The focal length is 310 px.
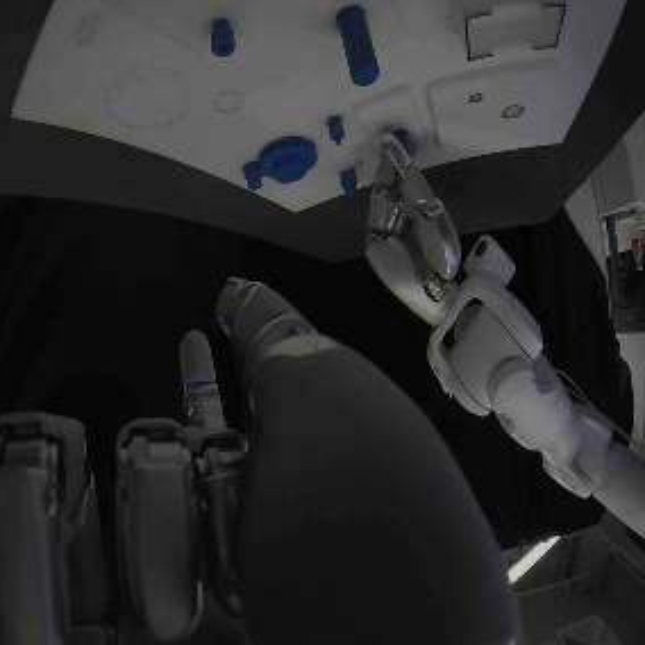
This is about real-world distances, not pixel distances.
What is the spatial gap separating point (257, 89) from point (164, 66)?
7.3cm

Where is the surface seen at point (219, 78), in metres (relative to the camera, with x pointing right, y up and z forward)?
(-0.069, 0.148, 0.194)

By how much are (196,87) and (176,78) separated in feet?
0.059

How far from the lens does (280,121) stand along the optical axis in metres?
0.263

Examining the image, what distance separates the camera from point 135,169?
0.865ft

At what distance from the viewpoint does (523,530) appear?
1.053m

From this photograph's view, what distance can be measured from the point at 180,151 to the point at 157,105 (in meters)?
0.068

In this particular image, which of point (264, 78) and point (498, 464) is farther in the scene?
point (498, 464)

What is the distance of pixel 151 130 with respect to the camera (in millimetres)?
219

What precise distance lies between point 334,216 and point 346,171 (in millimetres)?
176

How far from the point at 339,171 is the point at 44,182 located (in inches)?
13.22

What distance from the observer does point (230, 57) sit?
6.44 inches

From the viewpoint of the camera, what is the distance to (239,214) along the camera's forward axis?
0.465m

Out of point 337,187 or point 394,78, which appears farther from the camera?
point 337,187

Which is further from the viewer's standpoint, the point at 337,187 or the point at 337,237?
the point at 337,237

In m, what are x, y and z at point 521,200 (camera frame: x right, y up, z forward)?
(0.382, 0.199, 0.519)

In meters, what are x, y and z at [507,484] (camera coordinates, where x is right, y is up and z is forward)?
(0.763, -0.478, 1.035)

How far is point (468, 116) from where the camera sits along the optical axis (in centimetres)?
27.1

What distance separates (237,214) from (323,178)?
5.94 inches

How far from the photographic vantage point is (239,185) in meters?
0.360

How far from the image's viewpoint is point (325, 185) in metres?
0.419

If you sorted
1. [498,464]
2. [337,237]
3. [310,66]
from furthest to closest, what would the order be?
[498,464]
[337,237]
[310,66]

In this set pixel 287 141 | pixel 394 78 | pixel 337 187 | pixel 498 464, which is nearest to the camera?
pixel 394 78
